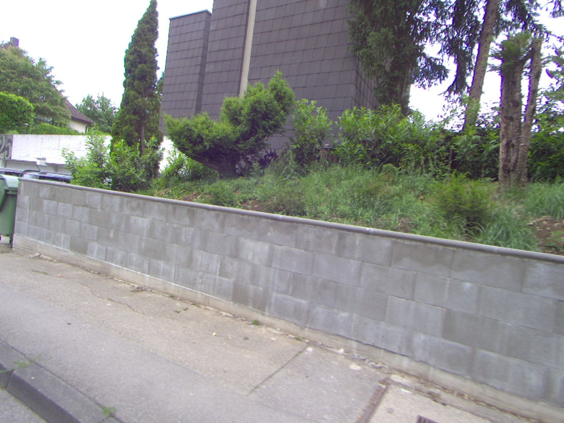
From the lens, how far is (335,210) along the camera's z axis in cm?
561

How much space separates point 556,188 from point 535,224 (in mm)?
1691

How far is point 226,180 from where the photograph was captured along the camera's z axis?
287 inches

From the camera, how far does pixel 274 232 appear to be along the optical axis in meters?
3.86

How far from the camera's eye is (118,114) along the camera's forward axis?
842 centimetres

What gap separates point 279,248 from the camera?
3.82 meters

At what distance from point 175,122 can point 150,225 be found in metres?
3.03

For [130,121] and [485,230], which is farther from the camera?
[130,121]

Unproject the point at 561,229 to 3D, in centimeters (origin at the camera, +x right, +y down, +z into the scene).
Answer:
(317, 20, 407)

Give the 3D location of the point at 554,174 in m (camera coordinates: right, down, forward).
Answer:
(4.26, -0.55, 5.63)

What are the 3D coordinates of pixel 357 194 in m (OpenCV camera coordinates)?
(1.15, -0.24, 5.38)

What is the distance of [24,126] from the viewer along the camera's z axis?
65.9ft

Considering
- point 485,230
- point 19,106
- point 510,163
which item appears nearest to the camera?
point 485,230

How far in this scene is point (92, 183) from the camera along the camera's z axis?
21.6 feet

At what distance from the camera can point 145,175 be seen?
7683 millimetres

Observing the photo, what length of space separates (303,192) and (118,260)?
9.66 ft

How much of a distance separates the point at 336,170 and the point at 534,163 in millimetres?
3165

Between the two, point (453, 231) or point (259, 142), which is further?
point (259, 142)

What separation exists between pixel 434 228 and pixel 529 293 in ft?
5.64

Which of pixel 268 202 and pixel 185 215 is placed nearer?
pixel 185 215

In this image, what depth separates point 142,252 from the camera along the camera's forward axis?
4.86m

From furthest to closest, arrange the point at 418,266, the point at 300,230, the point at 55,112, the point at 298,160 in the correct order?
1. the point at 55,112
2. the point at 298,160
3. the point at 300,230
4. the point at 418,266

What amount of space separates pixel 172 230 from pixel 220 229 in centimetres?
80
